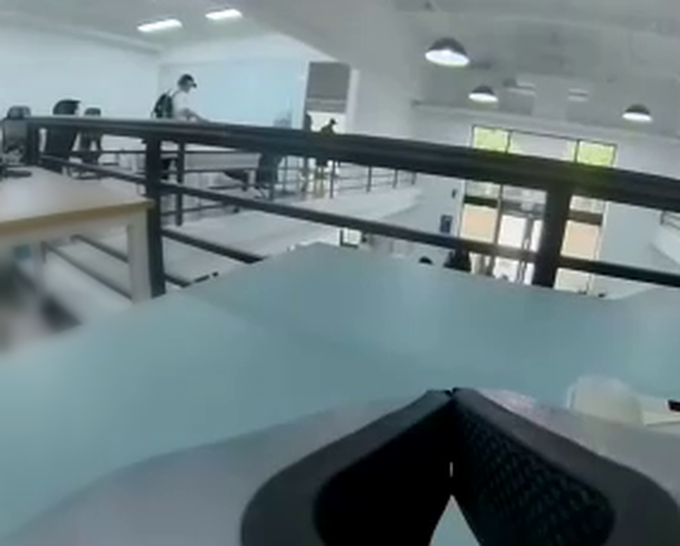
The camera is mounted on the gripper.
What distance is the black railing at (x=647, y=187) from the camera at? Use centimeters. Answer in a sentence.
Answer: I'd estimate 57.8 cm.
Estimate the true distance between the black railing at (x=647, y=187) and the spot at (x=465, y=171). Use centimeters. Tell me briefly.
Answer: About 42.7 cm apart.
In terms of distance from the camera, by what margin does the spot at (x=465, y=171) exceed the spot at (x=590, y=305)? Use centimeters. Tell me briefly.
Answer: By about 18.3 cm.
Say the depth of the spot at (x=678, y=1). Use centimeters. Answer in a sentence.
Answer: The spot at (x=678, y=1) sits about 223.6 cm away.
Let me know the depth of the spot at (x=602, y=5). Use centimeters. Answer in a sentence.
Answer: Its depth is about 305.3 cm.
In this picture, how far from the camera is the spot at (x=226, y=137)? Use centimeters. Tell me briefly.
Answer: Close to 113.4 cm.
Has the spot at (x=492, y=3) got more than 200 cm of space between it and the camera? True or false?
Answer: True.
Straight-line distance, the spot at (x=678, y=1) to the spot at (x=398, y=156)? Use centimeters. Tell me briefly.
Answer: Looks like 489.2 cm.
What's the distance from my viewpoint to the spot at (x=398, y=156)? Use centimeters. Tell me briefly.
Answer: Approximately 85.6 cm.
